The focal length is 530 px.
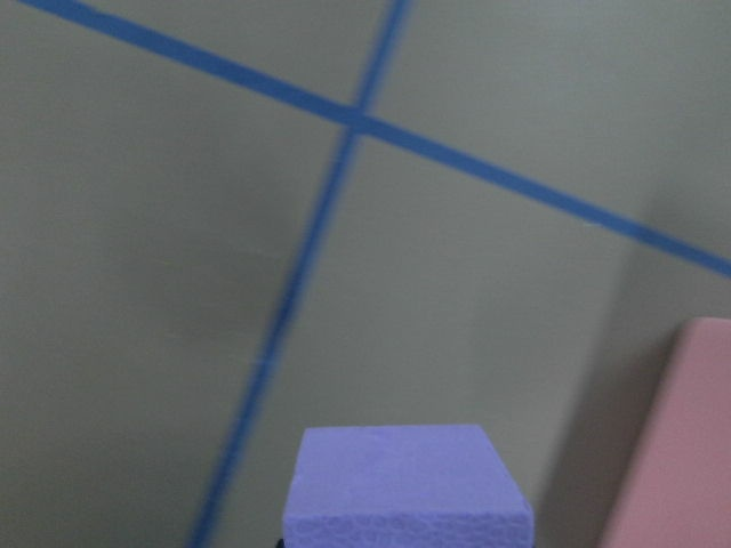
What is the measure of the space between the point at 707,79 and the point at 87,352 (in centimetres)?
40.8

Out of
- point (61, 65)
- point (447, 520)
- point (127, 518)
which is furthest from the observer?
point (127, 518)

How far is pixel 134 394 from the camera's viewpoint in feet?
0.927

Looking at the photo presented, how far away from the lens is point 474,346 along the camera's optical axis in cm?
32.4

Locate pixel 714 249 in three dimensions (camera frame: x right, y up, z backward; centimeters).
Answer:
(23.6, 1.8, -35.8)

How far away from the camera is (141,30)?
0.264 meters

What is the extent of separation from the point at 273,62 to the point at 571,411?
0.280m

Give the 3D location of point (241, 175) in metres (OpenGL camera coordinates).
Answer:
(-0.066, 0.054, -0.282)

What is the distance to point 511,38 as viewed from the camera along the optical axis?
31.0 cm

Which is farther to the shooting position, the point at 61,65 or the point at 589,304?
the point at 589,304

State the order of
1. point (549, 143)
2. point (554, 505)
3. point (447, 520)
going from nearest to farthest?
point (447, 520) < point (549, 143) < point (554, 505)

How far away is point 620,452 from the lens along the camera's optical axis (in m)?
0.361

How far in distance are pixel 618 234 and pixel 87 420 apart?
32.9 cm

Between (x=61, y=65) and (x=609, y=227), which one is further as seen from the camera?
(x=609, y=227)

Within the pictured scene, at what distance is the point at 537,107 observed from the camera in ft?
1.041

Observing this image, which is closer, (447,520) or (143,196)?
(447,520)

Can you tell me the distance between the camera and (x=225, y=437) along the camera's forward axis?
11.60 inches

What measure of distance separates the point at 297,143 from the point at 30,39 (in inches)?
5.35

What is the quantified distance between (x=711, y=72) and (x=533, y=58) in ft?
0.417

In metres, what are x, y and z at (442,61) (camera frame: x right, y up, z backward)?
(0.044, 0.122, -0.301)

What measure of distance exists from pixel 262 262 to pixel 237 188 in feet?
0.135

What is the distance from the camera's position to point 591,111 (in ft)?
1.069

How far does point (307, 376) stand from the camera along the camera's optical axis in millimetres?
301
